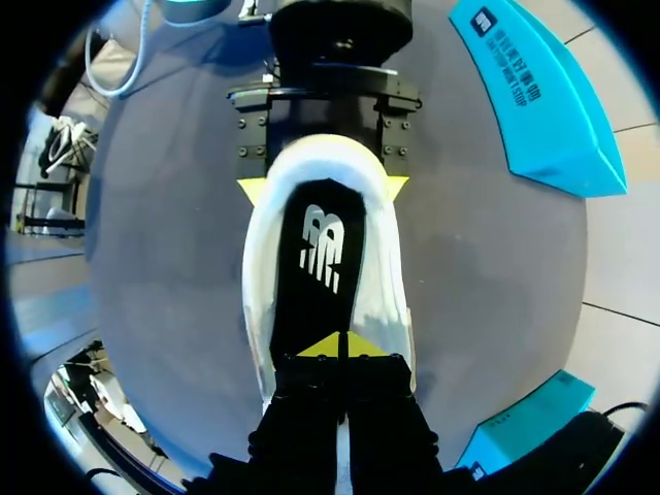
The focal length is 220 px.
How much farther off is the spot at <483, 345> than the insole at pixel <325, 259>? In millimetres, please. Roughly is fine. Spell it out.
Answer: Sixty-eight millimetres.
How much farther off is the spot at <432, 390> than the spot at <190, 252>? In millimetres, please. Roughly is fine. Spell it out.
Answer: Thirty-eight millimetres.
How much farther off is the spot at <434, 240> than the spot at <297, 225>? In millimetres, please. Roughly is fine. Spell it out.
Answer: Fifty-four millimetres.
How much farther off is the spot at <375, 117> than the spot at <246, 94>? In millimetres, please. Roughly is fine. Spell it out.
Answer: Eighty-five millimetres.
